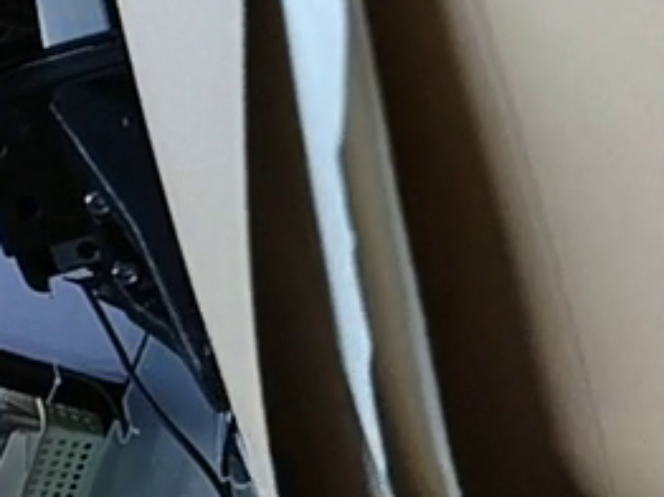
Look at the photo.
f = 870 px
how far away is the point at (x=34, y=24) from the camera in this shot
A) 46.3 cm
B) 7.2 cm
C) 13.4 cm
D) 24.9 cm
D
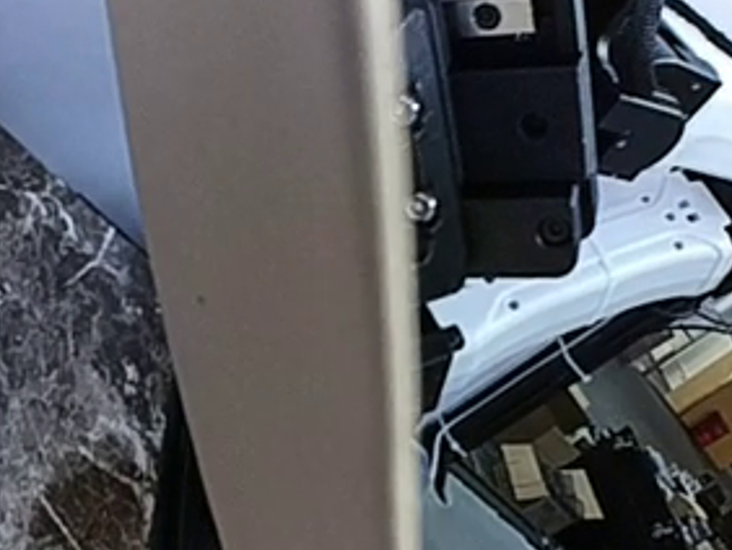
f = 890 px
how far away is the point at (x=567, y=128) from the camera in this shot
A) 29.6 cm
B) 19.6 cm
B
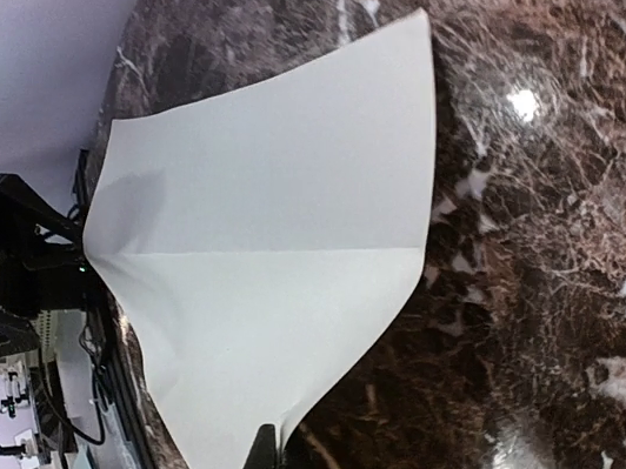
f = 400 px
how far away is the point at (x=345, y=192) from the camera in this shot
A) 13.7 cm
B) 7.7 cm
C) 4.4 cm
A
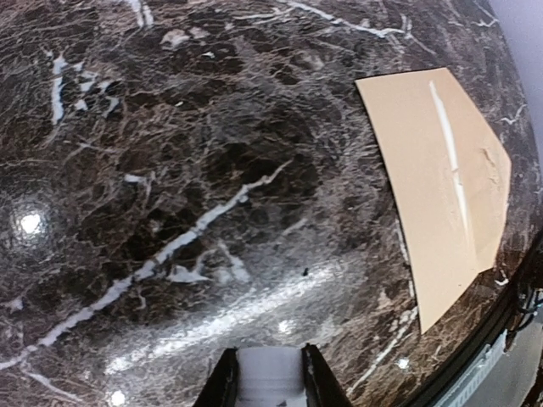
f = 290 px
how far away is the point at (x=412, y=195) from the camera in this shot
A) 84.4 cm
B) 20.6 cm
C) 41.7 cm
B
